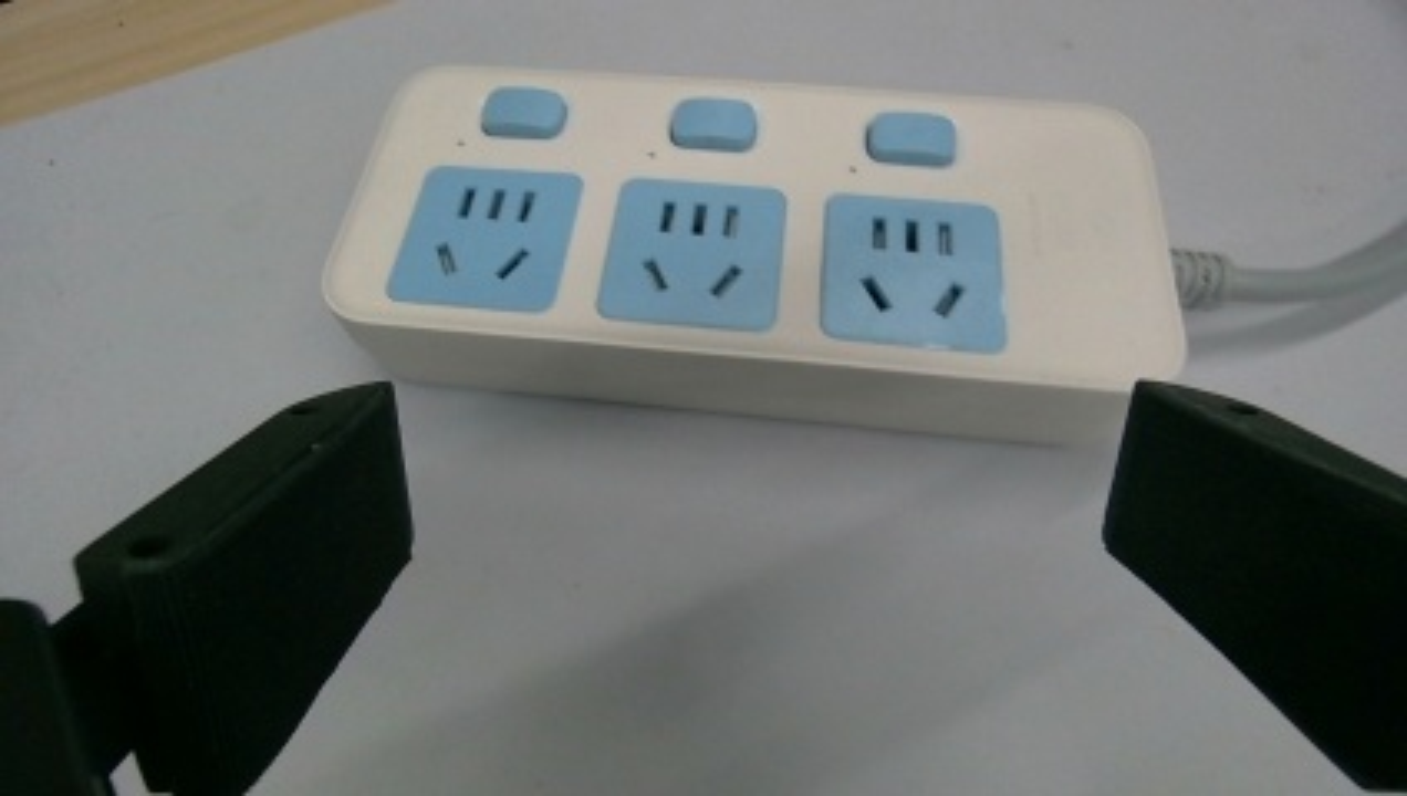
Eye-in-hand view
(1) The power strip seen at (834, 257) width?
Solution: Roughly 7.3 centimetres.
